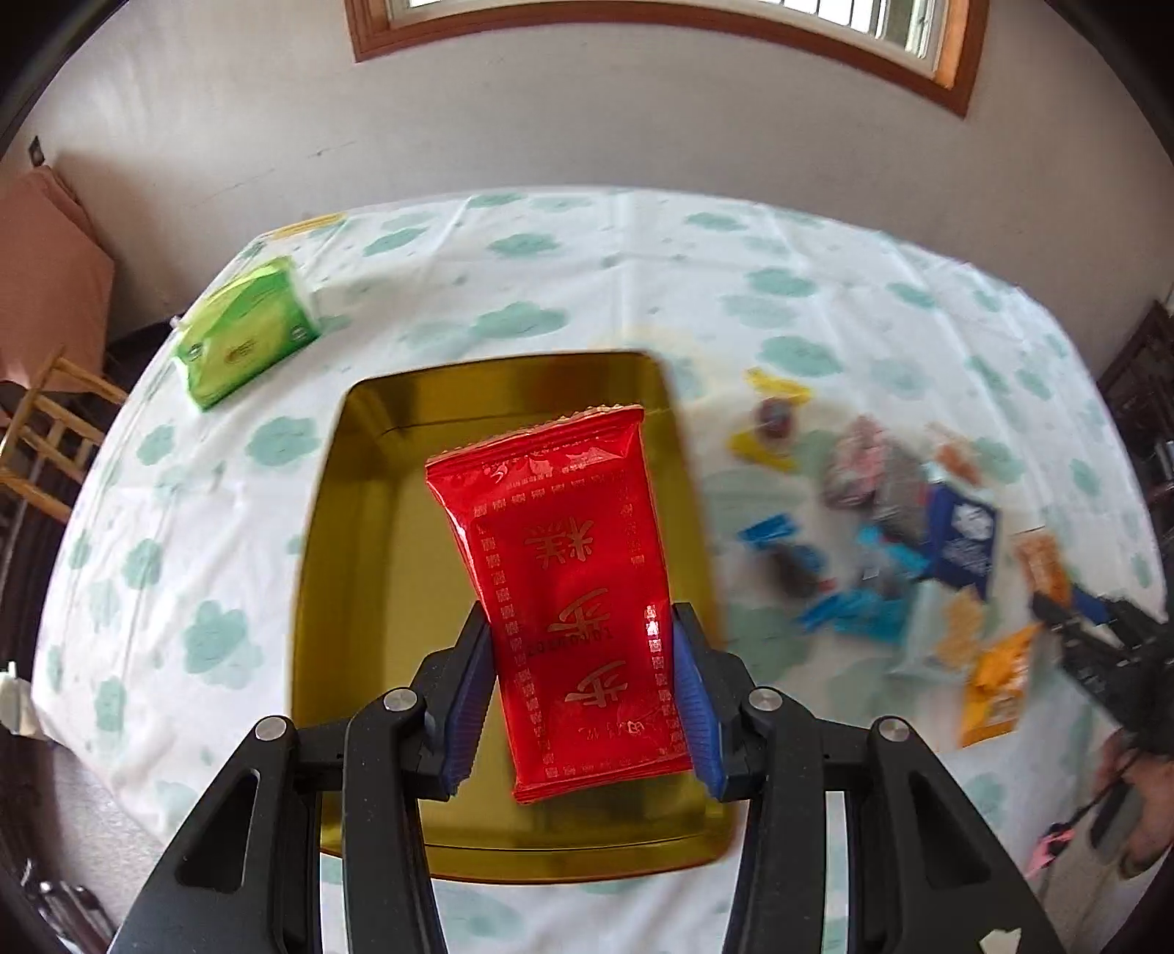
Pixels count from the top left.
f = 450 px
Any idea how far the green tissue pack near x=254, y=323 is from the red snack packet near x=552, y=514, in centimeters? 34.2
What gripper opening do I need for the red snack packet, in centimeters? 4.4
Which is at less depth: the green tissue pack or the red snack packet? red snack packet
